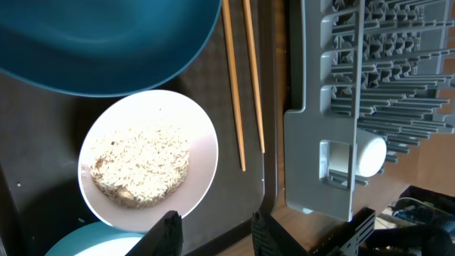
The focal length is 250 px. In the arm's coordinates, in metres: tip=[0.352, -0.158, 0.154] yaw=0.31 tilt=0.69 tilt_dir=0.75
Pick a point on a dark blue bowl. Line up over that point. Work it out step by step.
Dark blue bowl: pixel (92, 48)
Going straight down, the gripper lands at: (112, 150)
Error right in the picture ~ -0.007 m
Error up in the picture ~ 0.085 m
Picture right, in the arm's axes = (cos(yaw), sin(yaw)) = (cos(0.31), sin(0.31)) = (0.952, 0.305)
Picture up, in the arm's axes = (-sin(yaw), cos(yaw)) = (-0.305, 0.952)
Move = error right * picture right + error up * picture up = -0.007 * (0.952, 0.305) + 0.085 * (-0.305, 0.952) = (-0.033, 0.079) m
Target = tip + move = (0.352, -0.158) + (-0.033, 0.079) = (0.319, -0.079) m
Distance to move = sqrt((-0.033)**2 + 0.079**2) = 0.086 m
Already lined up (within 0.02 m)? 0.086 >= 0.02, so no
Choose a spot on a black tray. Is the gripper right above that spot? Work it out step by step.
Black tray: pixel (32, 121)
Going straight down, the gripper lands at: (112, 150)
Error right in the picture ~ -0.054 m
Error up in the picture ~ 0.027 m
Picture right, in the arm's axes = (cos(yaw), sin(yaw)) = (cos(0.31), sin(0.31)) = (0.952, 0.305)
Picture up, in the arm's axes = (-sin(yaw), cos(yaw)) = (-0.305, 0.952)
Move = error right * picture right + error up * picture up = -0.054 * (0.952, 0.305) + 0.027 * (-0.305, 0.952) = (-0.060, 0.009) m
Target = tip + move = (0.352, -0.158) + (-0.060, 0.009) = (0.292, -0.149) m
Distance to move = sqrt((-0.060)**2 + 0.009**2) = 0.061 m
Lined up (within 0.02 m)? 0.061 >= 0.02, so no
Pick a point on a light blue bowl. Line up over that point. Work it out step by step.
Light blue bowl: pixel (90, 249)
Going straight down, the gripper lands at: (112, 150)
Error right in the picture ~ -0.030 m
Error up in the picture ~ -0.058 m
Picture right, in the arm's axes = (cos(yaw), sin(yaw)) = (cos(0.31), sin(0.31)) = (0.952, 0.305)
Picture up, in the arm's axes = (-sin(yaw), cos(yaw)) = (-0.305, 0.952)
Move = error right * picture right + error up * picture up = -0.030 * (0.952, 0.305) + (-0.058) * (-0.305, 0.952) = (-0.011, -0.064) m
Target = tip + move = (0.352, -0.158) + (-0.011, -0.064) = (0.341, -0.222) m
Distance to move = sqrt((-0.011)**2 + (-0.064)**2) = 0.065 m
Already lined up (within 0.02 m)? 0.065 >= 0.02, so no
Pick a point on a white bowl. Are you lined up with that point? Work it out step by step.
White bowl: pixel (154, 104)
Going straight down, the gripper lands at: (112, 150)
Error right in the picture ~ 0.032 m
Error up in the picture ~ 0.039 m
Picture right, in the arm's axes = (cos(yaw), sin(yaw)) = (cos(0.31), sin(0.31)) = (0.952, 0.305)
Picture up, in the arm's axes = (-sin(yaw), cos(yaw)) = (-0.305, 0.952)
Move = error right * picture right + error up * picture up = 0.032 * (0.952, 0.305) + 0.039 * (-0.305, 0.952) = (0.019, 0.047) m
Target = tip + move = (0.352, -0.158) + (0.019, 0.047) = (0.371, -0.111) m
Distance to move = sqrt(0.019**2 + 0.047**2) = 0.051 m
Lined up (within 0.02 m)? 0.051 >= 0.02, so no
